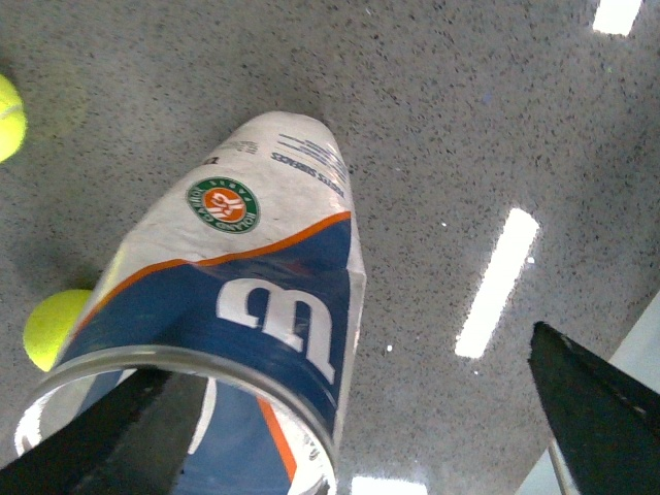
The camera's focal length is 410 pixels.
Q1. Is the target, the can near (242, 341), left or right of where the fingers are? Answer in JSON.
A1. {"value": "left"}

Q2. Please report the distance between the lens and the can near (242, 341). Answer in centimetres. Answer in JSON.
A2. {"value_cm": 8.6}

